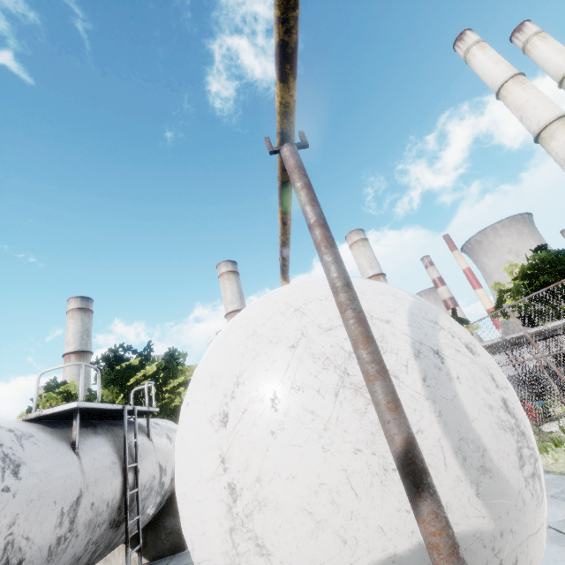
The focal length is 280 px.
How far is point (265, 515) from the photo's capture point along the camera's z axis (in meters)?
1.69

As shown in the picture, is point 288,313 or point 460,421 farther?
point 288,313

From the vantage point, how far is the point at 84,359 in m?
64.6

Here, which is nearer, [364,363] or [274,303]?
[364,363]

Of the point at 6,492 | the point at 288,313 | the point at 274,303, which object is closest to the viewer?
the point at 288,313

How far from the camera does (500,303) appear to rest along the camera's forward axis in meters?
24.9

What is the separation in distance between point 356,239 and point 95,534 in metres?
75.1

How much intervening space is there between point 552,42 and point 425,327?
144ft

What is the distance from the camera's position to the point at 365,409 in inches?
69.1

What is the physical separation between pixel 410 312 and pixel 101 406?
6.64 m

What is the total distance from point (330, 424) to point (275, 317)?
37.9 inches

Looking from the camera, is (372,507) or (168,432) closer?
(372,507)

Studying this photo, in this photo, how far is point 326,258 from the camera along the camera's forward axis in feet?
5.16

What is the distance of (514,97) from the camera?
25500mm

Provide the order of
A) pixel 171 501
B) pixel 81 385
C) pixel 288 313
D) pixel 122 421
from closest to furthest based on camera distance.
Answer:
pixel 288 313 → pixel 81 385 → pixel 122 421 → pixel 171 501

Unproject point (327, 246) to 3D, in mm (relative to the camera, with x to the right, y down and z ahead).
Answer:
(252, -202, 1594)

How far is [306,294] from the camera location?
103 inches

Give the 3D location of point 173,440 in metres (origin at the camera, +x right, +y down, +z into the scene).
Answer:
(-3.76, 5.46, 9.73)

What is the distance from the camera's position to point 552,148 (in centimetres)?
2341

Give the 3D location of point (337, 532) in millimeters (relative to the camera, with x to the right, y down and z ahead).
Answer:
(305, 1383, 1561)

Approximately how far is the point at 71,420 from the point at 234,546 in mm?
6605

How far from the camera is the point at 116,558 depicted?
27.9 feet

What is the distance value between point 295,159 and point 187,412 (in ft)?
7.25
